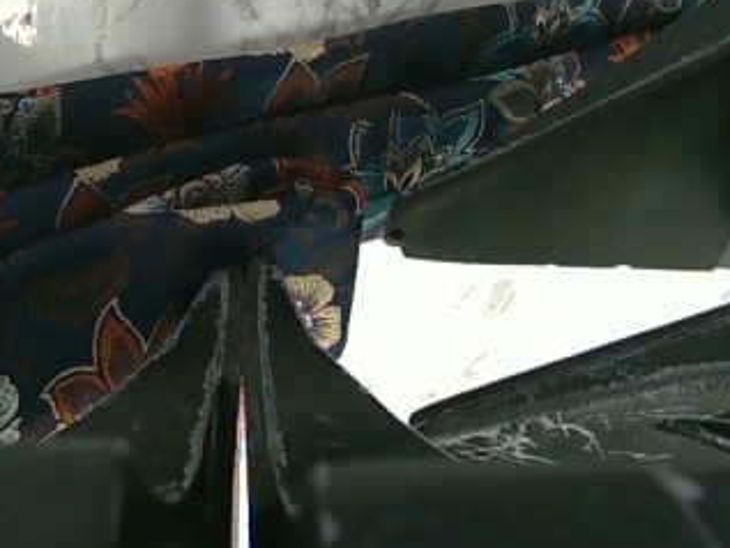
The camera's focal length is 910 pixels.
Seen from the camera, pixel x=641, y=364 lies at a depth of 12.7 centimetres.
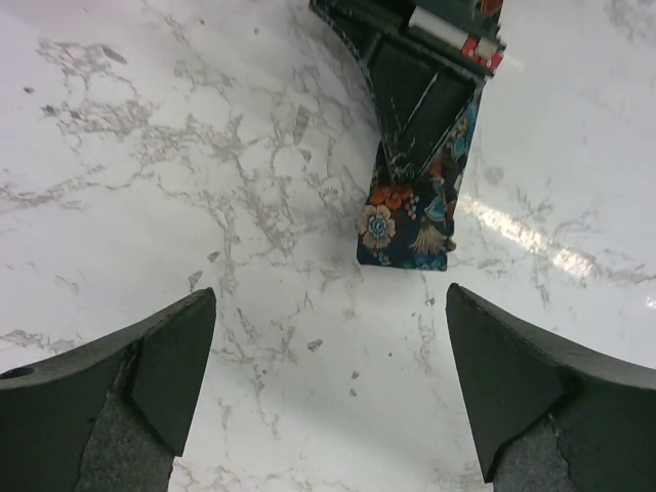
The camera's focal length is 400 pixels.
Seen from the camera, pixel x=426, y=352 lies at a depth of 27.1 centimetres.
